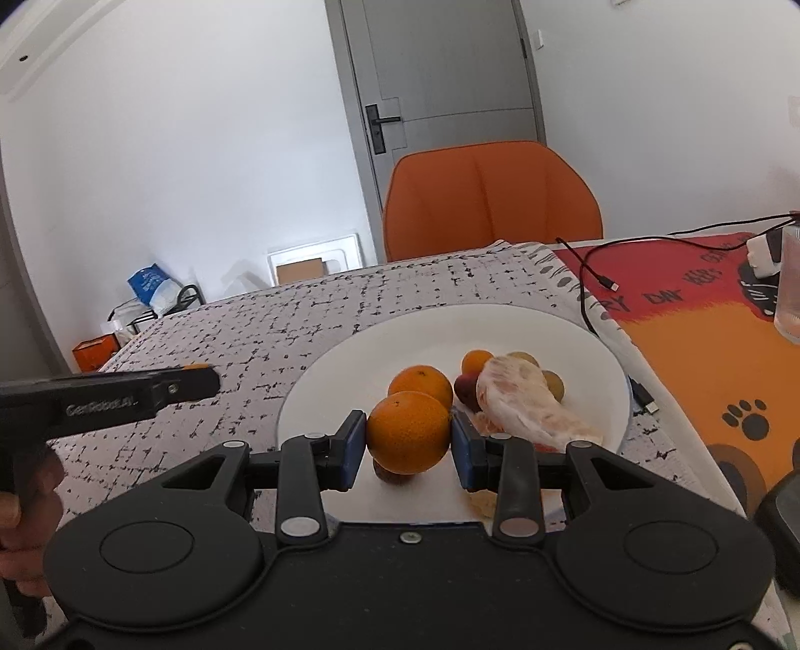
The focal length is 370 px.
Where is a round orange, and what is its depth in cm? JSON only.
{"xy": [409, 425], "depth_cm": 12.2}
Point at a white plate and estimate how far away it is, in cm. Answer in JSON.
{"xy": [354, 375], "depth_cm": 26.3}
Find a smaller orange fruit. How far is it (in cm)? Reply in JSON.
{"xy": [468, 369], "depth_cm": 24.5}
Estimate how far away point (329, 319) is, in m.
0.406
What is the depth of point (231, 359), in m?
0.356
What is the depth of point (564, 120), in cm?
125.6
